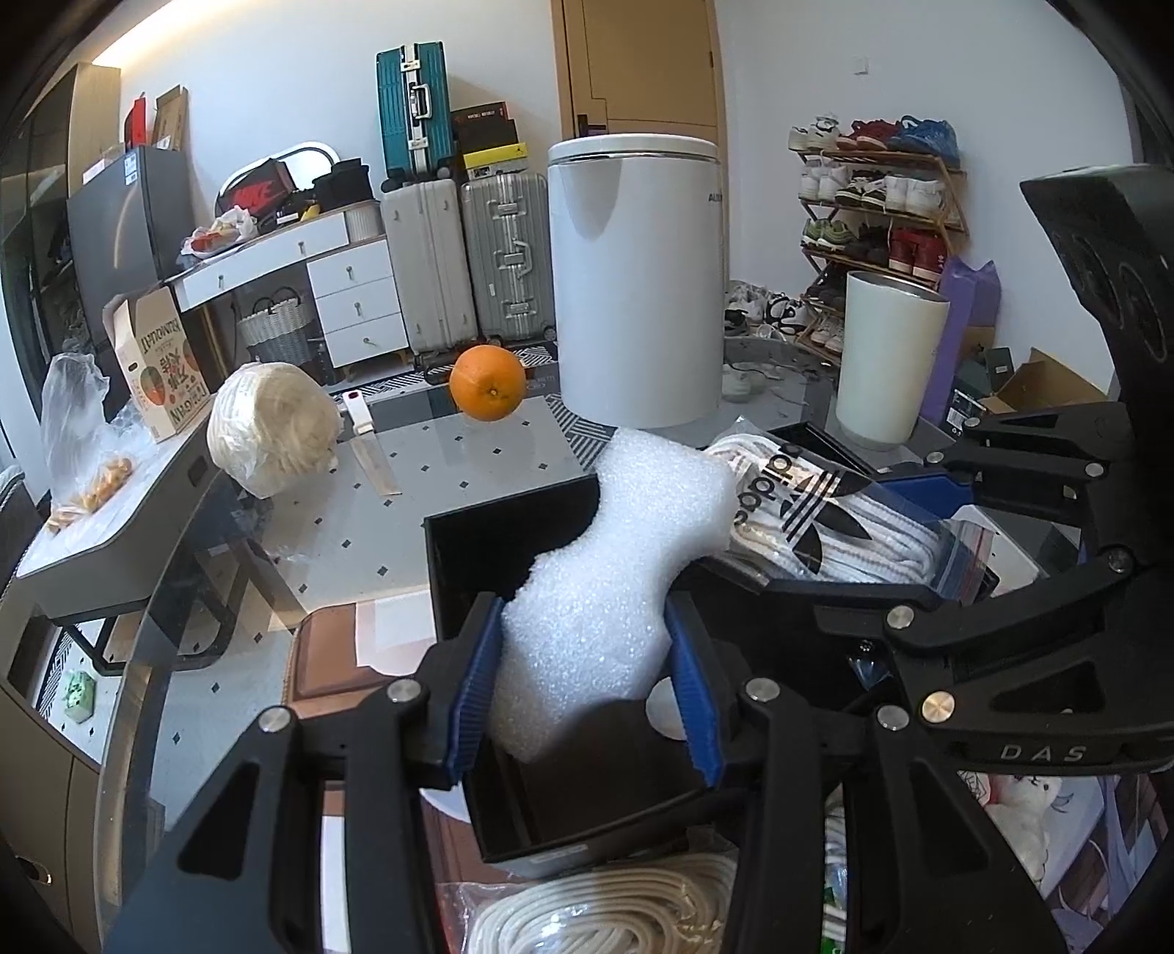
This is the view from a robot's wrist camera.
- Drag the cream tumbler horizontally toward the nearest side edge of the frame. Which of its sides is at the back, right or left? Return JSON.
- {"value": "left"}
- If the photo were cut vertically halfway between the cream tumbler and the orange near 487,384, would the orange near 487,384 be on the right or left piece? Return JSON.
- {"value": "left"}
